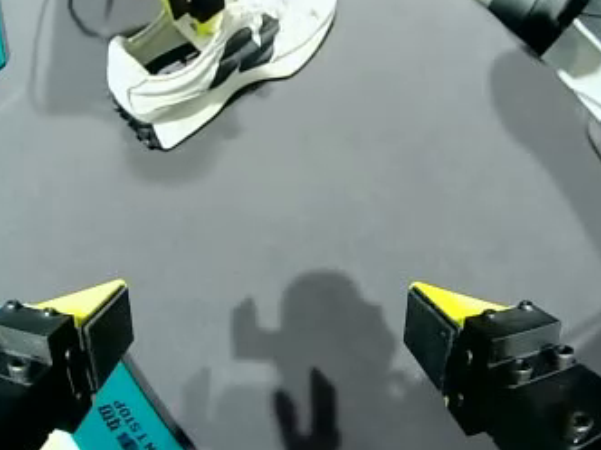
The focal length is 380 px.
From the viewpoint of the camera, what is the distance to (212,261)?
13.56 inches

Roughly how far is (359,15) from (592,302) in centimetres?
45.3

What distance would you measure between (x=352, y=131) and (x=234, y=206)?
0.142m

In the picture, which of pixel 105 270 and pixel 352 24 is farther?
pixel 352 24

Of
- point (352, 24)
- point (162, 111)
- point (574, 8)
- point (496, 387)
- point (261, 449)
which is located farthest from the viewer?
point (574, 8)

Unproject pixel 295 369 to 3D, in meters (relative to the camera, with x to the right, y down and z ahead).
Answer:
(-0.003, 0.129, 0.322)

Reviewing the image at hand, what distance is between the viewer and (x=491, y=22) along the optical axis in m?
0.432

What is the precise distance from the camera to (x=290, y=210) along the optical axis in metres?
0.359

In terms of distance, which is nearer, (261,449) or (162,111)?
(261,449)

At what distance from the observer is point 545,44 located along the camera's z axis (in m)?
0.756

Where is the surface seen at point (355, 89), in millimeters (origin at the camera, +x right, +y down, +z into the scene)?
(61, -146, 396)

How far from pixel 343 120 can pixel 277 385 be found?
268mm

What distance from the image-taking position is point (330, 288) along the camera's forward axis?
0.341 meters

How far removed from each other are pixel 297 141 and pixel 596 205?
37.1cm

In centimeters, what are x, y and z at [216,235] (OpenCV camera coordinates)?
(-7.8, 1.1, 35.1)

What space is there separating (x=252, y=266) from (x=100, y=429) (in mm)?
195

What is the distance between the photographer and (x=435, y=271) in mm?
346

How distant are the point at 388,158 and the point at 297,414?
0.260m

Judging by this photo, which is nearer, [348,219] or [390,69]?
[348,219]

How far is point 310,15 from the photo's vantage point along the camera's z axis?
370 millimetres

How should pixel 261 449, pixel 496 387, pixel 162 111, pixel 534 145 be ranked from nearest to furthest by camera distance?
pixel 496 387, pixel 261 449, pixel 162 111, pixel 534 145

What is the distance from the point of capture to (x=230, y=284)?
34.0 cm

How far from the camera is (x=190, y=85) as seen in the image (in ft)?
1.048
